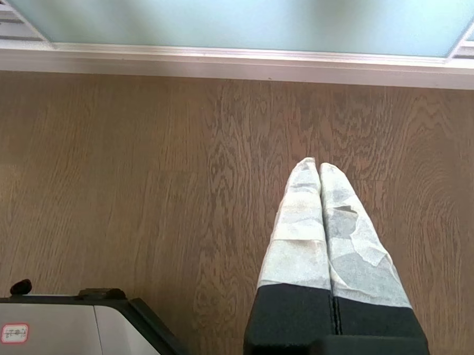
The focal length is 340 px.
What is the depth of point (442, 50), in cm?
66.2
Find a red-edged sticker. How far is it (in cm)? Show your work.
Position in the image: (15, 333)
Edge pixels: (0, 333), (28, 333)
Apparent size = 28 − 0 = 28 px
Physical size ≈ 3.3 cm
Distance from the camera = focal length × physical size ÷ apparent size = 340 × 3.3 ÷ 28 = 40.1 cm
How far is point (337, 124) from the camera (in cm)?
74.5
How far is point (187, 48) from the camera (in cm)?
70.9
